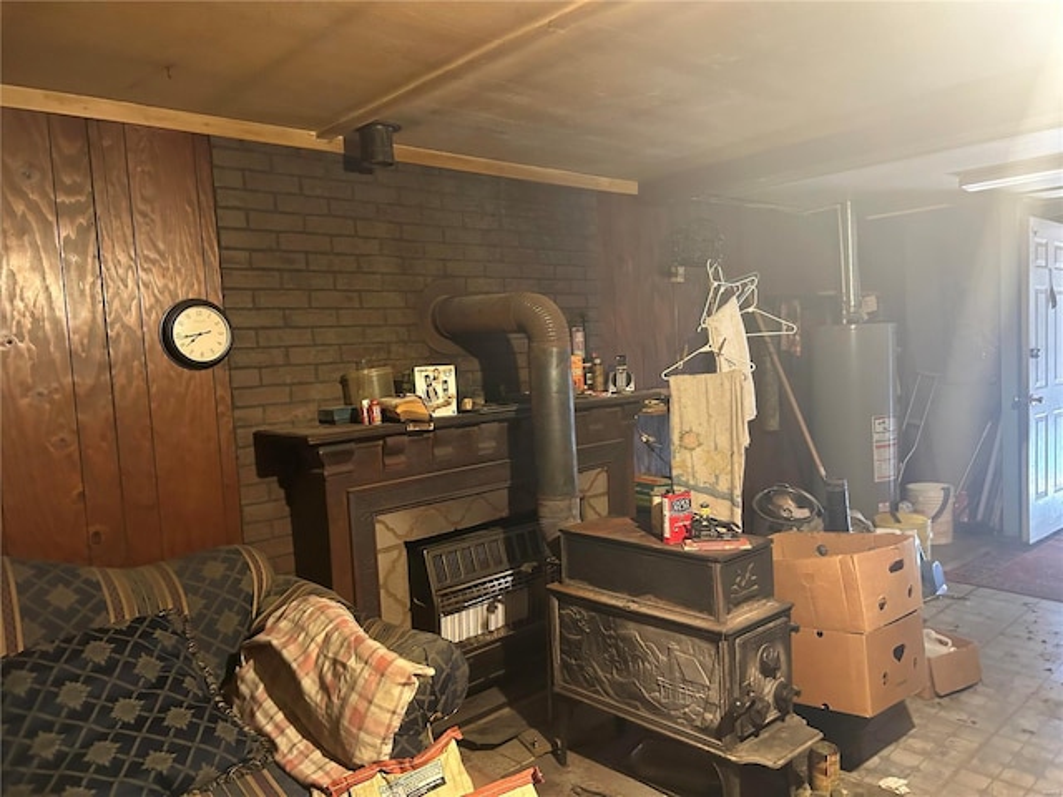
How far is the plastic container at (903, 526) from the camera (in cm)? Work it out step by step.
Endpoints: (874, 517), (932, 553)
Physical size ≈ 38.2 cm
Size in the image = √((932 − 874)² + (553 − 517)²) = 68 px
Focal length ≈ 780 px
Distance from the camera = focal length × physical size ÷ size in the image = 780 × 38.2 ÷ 68 = 438.2 cm
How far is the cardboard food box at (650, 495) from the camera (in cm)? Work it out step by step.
Endpoints: (641, 474), (641, 515)
Physical size ≈ 20.7 cm
Size in the image = 515 − 474 = 41 px
Distance from the camera = focal length × physical size ÷ size in the image = 780 × 20.7 ÷ 41 = 393.8 cm
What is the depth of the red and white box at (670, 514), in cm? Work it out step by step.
Endpoints: (673, 490), (673, 545)
Physical size ≈ 16.9 cm
Size in the image = 545 − 490 = 55 px
Distance from the camera = focal length × physical size ÷ size in the image = 780 × 16.9 ÷ 55 = 239.7 cm
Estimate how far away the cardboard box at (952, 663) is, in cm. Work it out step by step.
Endpoints: (936, 630), (936, 697)
Physical size ≈ 26.3 cm
Size in the image = 697 − 630 = 67 px
Distance from the camera = focal length × physical size ÷ size in the image = 780 × 26.3 ÷ 67 = 306.2 cm
